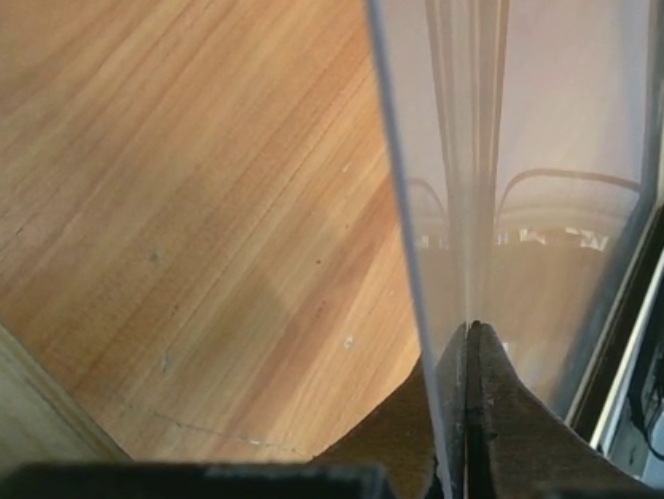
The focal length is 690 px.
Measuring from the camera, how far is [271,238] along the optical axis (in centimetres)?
15.3

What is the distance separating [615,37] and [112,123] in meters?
0.274

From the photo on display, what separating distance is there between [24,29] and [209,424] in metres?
0.079

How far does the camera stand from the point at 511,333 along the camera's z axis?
0.253 meters

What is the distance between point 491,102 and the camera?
8.54 inches

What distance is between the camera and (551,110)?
0.264m

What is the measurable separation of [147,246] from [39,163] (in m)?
0.023

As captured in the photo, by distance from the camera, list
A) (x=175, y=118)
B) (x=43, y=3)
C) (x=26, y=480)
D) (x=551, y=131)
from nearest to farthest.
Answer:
(x=26, y=480)
(x=43, y=3)
(x=175, y=118)
(x=551, y=131)

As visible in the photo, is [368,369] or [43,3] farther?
[368,369]

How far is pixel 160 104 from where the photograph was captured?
12.8cm

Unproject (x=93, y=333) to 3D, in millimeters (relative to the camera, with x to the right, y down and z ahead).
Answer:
(-38, 14, 124)

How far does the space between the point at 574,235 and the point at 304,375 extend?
0.183 meters

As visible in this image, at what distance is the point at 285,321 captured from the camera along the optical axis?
160 mm

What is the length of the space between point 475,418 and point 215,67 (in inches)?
3.27

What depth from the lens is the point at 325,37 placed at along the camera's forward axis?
0.159 m

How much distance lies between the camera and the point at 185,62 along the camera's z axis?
0.429 feet

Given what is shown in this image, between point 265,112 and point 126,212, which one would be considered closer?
point 126,212

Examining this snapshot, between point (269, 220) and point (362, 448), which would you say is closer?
point (362, 448)

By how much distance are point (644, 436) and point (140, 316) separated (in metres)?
0.446

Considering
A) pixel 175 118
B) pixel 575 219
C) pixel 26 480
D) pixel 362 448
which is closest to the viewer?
pixel 26 480

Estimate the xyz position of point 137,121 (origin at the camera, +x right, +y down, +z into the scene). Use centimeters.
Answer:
(-3.2, -2.1, 12.5)

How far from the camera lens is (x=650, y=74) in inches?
14.80

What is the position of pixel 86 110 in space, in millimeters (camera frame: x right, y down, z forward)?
(-37, -22, 118)
